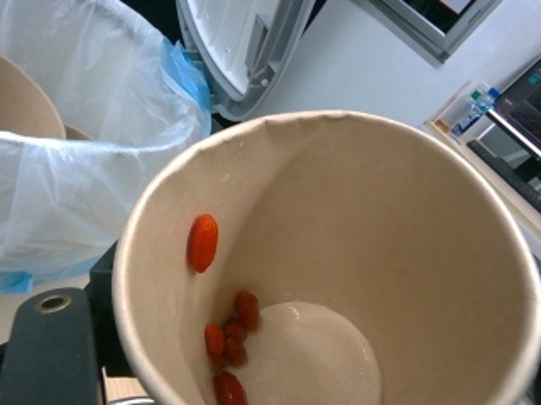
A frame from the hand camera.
Query: please estimate depth for the spot at pixel column 53, row 76
Answer in a sentence.
Result: I'd estimate 27.4 centimeters.
Query: Am I right that the spot at pixel column 502, row 122 is closer to the camera than the tilted brown paper cup @ column 335, row 260, or not? True or false?
Result: False
Query: Checking: how far is the tilted brown paper cup @ column 335, row 260 from the spot at pixel column 437, row 107? Answer in a sentence.
Result: My estimate is 141.5 centimeters.
Query: Depth of the spot at pixel column 98, row 235 from the viewer? Answer in a sentence.
Result: I'd estimate 18.6 centimeters.
Query: does the spot at pixel column 479, row 71 exceed 70 centimeters in distance from the camera
True or false?
Result: True
